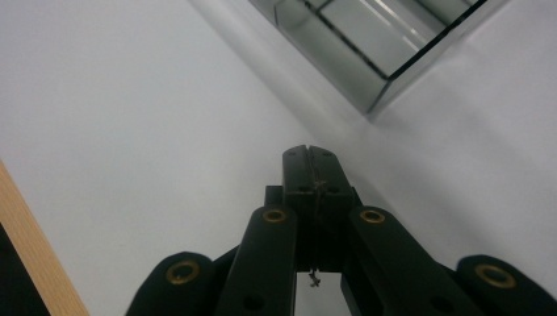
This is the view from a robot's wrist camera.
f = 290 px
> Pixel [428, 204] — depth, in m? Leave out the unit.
0.129
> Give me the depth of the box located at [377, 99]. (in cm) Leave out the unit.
12.2
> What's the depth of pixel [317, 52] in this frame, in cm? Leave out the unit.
12.9
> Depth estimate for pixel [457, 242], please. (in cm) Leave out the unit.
12.5
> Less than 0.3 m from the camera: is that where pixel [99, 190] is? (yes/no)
yes
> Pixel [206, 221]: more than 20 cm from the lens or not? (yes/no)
no
